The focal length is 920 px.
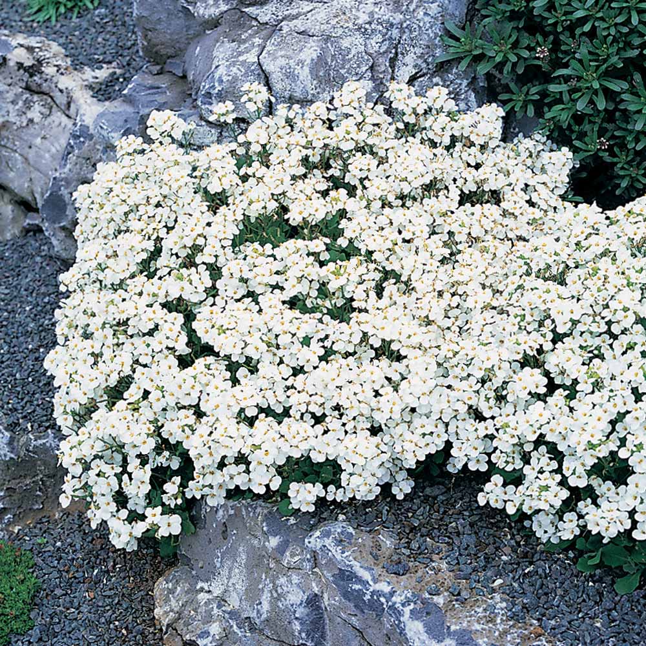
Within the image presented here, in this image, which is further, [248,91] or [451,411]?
[248,91]

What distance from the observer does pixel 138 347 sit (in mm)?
3979

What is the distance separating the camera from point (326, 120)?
486 cm

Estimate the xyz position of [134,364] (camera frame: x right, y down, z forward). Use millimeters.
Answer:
(-837, 185, 4070)

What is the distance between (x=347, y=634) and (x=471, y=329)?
1297 millimetres

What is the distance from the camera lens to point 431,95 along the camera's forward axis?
489 cm

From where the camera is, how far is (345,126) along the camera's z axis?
15.2 feet

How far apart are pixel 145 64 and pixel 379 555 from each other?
4.21m

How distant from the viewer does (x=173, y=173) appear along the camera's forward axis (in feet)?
15.0

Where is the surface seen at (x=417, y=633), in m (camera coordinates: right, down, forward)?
(0.34, 1.10, 3.25)

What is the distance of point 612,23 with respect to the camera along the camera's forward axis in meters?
4.66

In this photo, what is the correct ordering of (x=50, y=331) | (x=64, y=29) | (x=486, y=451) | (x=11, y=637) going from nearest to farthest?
(x=486, y=451)
(x=11, y=637)
(x=50, y=331)
(x=64, y=29)

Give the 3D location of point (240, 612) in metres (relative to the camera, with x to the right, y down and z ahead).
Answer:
(-0.34, 1.20, 3.80)

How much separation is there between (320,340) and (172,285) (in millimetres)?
713

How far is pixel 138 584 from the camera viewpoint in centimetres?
436

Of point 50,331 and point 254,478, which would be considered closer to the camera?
point 254,478

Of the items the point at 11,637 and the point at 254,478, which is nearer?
the point at 254,478

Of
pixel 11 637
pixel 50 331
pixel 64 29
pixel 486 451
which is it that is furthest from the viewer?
pixel 64 29

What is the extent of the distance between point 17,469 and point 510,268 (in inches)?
110

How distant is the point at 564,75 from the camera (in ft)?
16.4

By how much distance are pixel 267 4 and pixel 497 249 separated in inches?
92.9

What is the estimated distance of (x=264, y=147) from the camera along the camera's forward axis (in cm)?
496

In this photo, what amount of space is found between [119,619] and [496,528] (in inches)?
71.8
